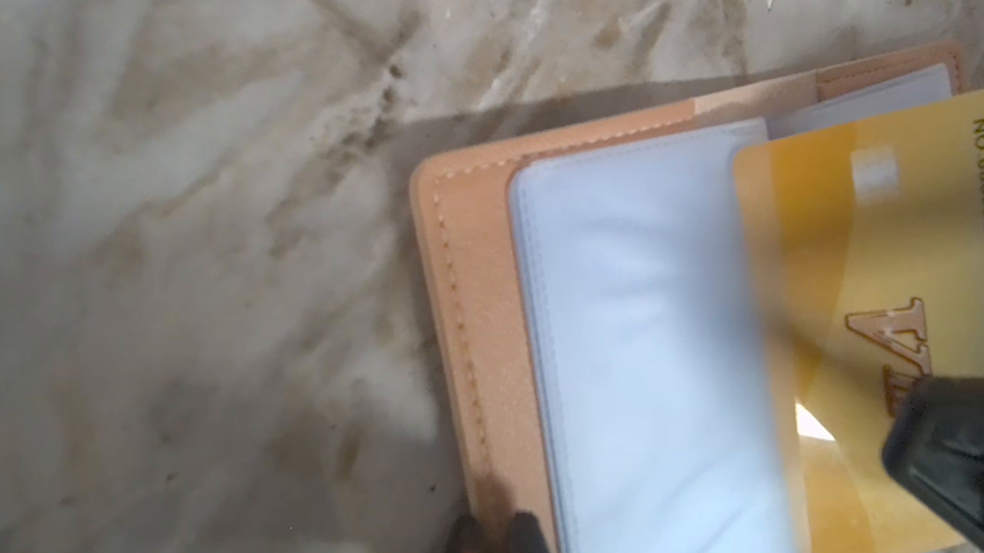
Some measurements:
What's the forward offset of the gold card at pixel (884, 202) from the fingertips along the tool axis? 41 millimeters.
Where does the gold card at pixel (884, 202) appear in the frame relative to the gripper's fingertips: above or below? Above.
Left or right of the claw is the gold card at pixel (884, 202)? Right.
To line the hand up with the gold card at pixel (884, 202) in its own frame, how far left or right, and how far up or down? Right: 75 millimeters, up: 38 millimeters.
